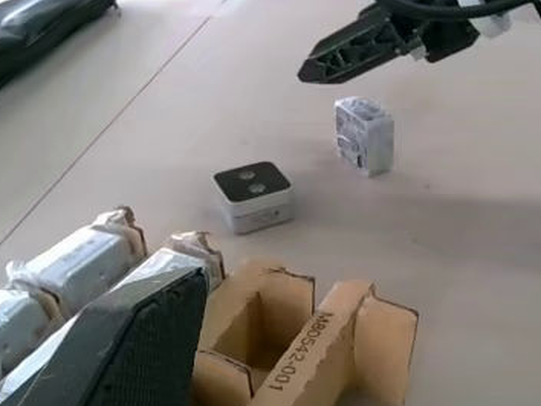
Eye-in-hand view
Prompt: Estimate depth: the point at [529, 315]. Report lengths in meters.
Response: ~0.271 m

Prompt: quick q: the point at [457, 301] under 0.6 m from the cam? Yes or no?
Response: yes

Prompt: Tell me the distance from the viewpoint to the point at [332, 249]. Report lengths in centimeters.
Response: ~33.0 cm

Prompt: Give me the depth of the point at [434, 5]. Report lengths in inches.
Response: ~11.8 in

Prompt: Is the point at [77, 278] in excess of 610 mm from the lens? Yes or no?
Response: no

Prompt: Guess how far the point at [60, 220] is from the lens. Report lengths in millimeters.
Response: ~374 mm

